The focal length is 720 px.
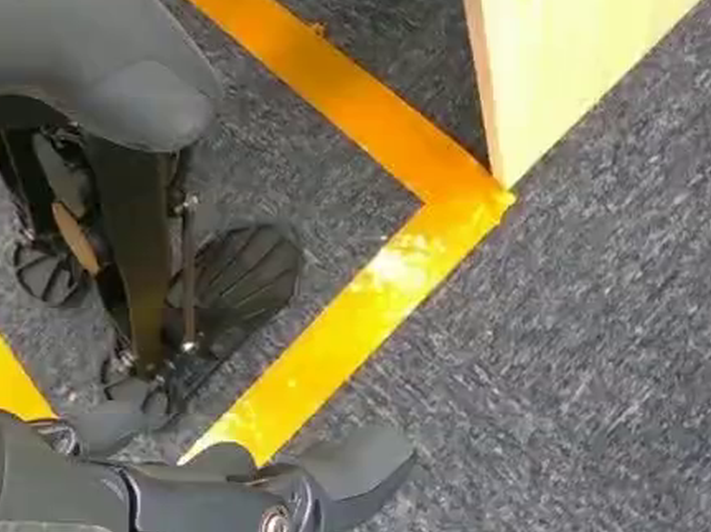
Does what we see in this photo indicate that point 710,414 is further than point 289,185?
No

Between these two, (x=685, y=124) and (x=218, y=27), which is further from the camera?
(x=218, y=27)

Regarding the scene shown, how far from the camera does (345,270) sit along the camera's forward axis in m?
0.693

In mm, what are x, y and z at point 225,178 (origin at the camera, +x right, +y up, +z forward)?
(-139, 93, 746)

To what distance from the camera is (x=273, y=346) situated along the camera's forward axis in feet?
2.249

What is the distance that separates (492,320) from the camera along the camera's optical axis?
65.7cm

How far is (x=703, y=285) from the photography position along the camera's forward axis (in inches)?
24.97

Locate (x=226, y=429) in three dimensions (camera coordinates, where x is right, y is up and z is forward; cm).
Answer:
(-12.3, -15.6, 67.0)

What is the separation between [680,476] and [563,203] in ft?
0.783

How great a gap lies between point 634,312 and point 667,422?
9.0 cm

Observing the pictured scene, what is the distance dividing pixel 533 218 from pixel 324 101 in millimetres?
241

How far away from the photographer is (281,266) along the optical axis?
70.2 centimetres

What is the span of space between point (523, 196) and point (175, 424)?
390mm

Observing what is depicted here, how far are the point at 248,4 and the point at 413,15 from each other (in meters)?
0.191

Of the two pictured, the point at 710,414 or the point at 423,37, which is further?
the point at 423,37

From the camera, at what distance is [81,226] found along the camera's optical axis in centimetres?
44.2

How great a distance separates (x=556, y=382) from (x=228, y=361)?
0.961 ft

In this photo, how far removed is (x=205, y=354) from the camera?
68.6 cm

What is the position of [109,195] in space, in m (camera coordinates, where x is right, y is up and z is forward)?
(-0.148, 0.043, 0.413)

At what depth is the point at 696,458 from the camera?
60.1cm

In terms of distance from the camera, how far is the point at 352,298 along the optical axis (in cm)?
68.4
